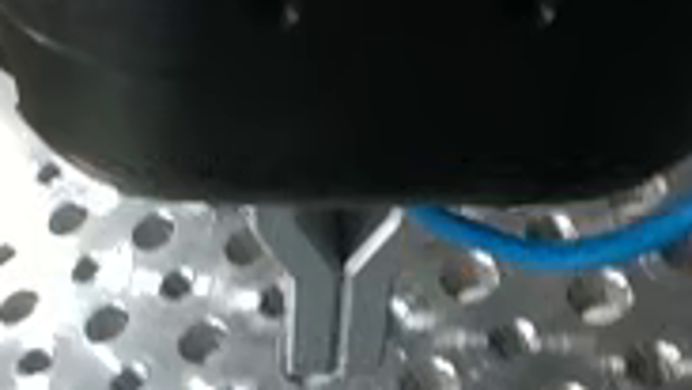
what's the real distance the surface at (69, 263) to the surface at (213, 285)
3.1 cm
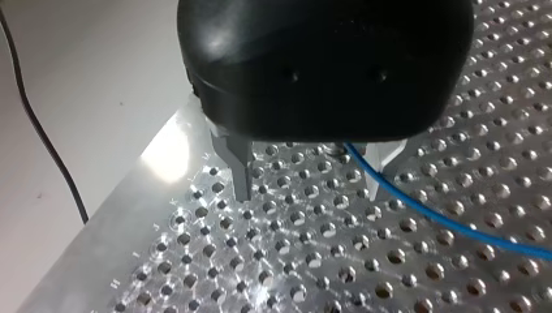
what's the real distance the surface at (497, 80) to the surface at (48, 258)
116.7 cm
